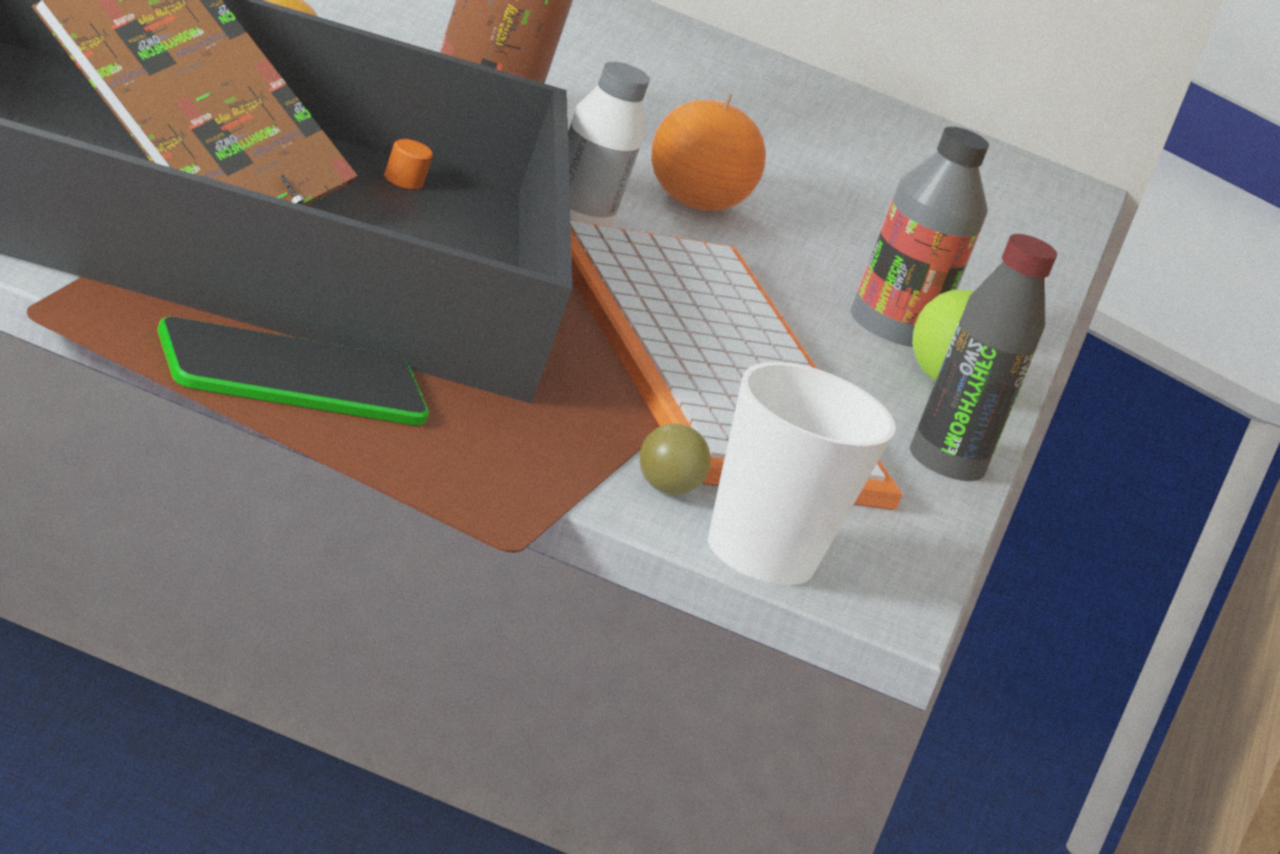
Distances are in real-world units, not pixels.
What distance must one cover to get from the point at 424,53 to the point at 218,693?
88.9cm

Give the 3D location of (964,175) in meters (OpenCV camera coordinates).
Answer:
(0.201, -0.155, 2.572)

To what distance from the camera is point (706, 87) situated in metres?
2.902

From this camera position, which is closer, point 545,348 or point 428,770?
point 545,348

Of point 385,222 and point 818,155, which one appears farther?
point 818,155

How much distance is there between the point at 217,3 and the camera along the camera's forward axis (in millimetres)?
2487

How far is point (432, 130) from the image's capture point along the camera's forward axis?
259.3 cm

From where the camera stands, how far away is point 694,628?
10.491ft

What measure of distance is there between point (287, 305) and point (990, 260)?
632 mm

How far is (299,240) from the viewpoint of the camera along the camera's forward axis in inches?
90.82

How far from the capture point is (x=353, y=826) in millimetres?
3228

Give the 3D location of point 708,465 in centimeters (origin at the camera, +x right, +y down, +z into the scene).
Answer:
(3.8, 2.1, 230.1)

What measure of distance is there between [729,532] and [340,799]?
106.9cm

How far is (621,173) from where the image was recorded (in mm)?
2583

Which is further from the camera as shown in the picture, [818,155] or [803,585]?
[818,155]

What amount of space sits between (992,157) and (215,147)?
2.416 ft

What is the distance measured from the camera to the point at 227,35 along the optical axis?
2478mm
